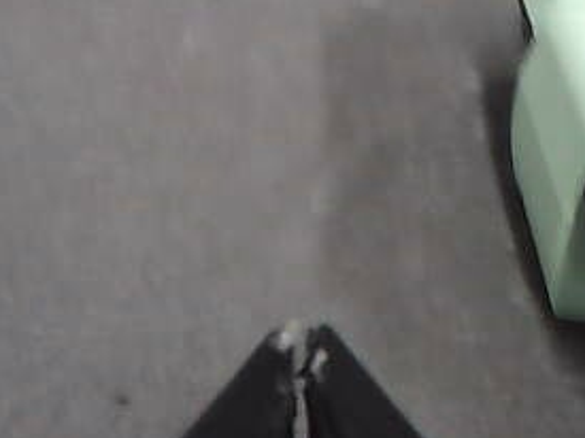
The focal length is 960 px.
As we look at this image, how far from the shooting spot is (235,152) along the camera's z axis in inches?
13.64

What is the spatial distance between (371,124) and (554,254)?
0.340ft

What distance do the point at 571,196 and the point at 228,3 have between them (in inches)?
8.30

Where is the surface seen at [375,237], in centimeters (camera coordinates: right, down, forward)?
(2.8, 0.6, 32.3)

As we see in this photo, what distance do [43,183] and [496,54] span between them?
220 millimetres

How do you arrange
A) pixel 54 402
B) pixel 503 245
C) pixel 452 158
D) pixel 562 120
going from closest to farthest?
1. pixel 54 402
2. pixel 562 120
3. pixel 503 245
4. pixel 452 158

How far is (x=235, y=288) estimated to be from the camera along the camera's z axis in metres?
0.294

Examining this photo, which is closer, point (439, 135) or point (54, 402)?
point (54, 402)

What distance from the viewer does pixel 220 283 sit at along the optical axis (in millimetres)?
295

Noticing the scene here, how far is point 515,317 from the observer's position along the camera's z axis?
303 millimetres

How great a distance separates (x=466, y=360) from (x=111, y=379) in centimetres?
10.2

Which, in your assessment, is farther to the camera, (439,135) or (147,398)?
(439,135)

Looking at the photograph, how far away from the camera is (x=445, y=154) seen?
1.200ft

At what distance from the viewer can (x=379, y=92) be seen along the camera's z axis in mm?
393

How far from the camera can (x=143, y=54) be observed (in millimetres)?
388

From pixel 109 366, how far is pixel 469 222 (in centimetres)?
13.7

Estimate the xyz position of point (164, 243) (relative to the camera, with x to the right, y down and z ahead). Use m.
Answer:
(-0.040, 0.008, 0.304)

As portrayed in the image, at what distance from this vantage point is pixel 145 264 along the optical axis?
296 millimetres

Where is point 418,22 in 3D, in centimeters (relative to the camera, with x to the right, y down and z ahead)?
(5.9, -9.3, 44.8)

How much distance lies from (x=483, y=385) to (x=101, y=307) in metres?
0.111

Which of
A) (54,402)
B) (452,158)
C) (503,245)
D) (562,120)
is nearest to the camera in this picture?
(54,402)

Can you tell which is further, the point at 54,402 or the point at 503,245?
the point at 503,245

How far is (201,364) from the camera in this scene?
270 millimetres
